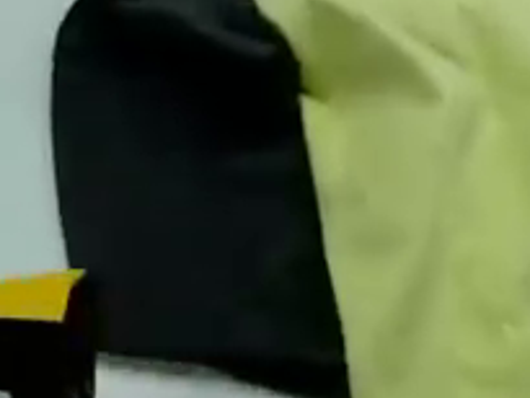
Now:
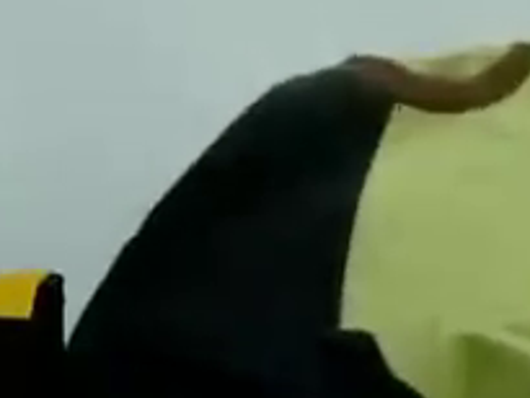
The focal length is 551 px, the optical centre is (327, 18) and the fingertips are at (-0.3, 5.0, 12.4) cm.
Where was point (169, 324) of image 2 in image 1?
[121, 8]
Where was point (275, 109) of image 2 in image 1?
out of view
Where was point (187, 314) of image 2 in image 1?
[141, 3]
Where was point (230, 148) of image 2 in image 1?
out of view
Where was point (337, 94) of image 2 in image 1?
out of view
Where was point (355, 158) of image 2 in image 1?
out of view
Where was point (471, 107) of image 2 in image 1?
out of view
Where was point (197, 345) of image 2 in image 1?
[146, 18]
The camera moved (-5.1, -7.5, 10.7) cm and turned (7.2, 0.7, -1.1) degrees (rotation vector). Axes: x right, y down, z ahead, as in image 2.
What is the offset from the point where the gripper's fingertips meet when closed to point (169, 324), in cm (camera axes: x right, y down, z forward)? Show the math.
Same point in image 1: (121, 8)
Lens distortion: too large to triangulate
Depth ≈ 15.6 cm
Right of the camera ≈ -5.2 cm
Down from the camera ≈ 10.1 cm
From the fingertips = (right, down, depth) - fingertips = (-5.2, 10.1, 15.6) - (-0.3, 5.0, 12.4) = (-4.9, 5.1, 3.2) cm
Would closing now pinch that exact spot? no
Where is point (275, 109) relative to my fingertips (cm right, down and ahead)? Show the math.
Same point in image 1: out of view, so can't triangulate
Depth ≈ 23.2 cm
Right of the camera = (x - centre x) * depth / focal length = (275 - 327) * 23.2 / 551 = -2.2 cm
Down from the camera = (y - centre y) * depth / focal length = (109 - 18) * 23.2 / 551 = 3.8 cm
From the fingertips = (right, down, depth) - fingertips = (-2.2, 3.8, 23.2) - (-0.3, 5.0, 12.4) = (-1.9, -1.2, 10.8) cm
Would closing now pinch that exact spot? no
